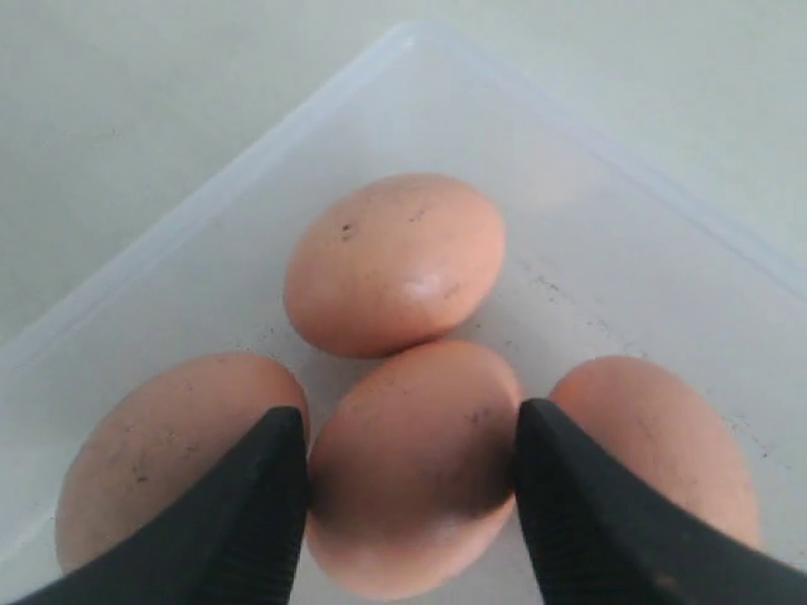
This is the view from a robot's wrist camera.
Q: As seen by the hand camera, should the hand move up or down to line up on the placed egg @ (399, 261)?
A: Up.
